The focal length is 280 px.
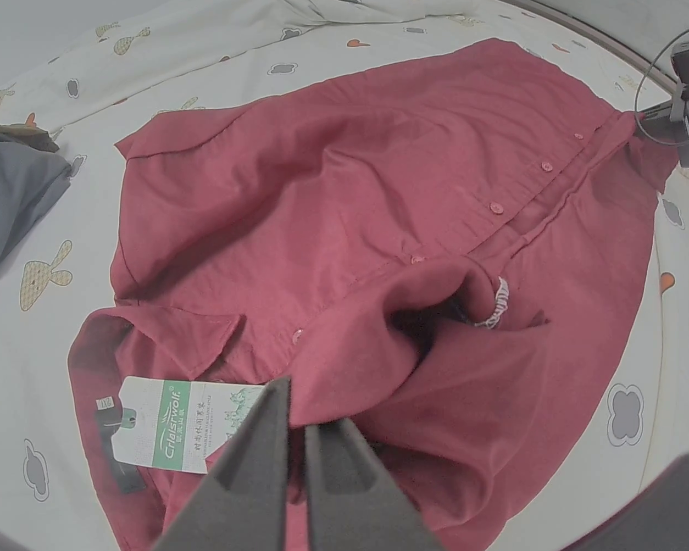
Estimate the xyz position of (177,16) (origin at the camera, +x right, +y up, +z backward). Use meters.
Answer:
(-0.288, 0.469, -0.328)

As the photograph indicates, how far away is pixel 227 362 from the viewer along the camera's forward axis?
0.16 metres

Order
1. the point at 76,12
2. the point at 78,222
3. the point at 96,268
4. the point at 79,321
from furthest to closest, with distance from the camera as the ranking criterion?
the point at 76,12 → the point at 78,222 → the point at 96,268 → the point at 79,321

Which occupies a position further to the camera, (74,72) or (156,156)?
(74,72)

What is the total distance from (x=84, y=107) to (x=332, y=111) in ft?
1.67

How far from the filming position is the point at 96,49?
1.040ft

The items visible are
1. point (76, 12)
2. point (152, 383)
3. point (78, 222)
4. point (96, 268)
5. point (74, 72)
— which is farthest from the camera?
point (76, 12)

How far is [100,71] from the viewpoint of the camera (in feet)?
1.05

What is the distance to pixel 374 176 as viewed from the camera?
22.8 cm

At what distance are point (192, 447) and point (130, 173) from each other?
0.17m

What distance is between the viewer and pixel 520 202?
0.23 metres

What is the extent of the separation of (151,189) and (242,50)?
416 millimetres

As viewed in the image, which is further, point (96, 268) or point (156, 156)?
point (96, 268)

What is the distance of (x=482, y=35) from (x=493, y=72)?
0.20 meters

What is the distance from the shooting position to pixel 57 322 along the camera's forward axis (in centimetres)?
17.2

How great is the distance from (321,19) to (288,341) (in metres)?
0.58

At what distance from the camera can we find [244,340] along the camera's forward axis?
17.4cm

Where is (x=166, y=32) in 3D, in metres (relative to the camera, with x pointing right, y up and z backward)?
(-0.302, 0.430, -0.329)

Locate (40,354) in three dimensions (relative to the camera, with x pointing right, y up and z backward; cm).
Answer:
(-25.1, -7.9, -15.7)

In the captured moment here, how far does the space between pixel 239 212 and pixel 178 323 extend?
0.283 ft

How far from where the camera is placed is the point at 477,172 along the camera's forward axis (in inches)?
9.44

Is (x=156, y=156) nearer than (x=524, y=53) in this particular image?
Yes

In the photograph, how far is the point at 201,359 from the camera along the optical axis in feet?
0.50
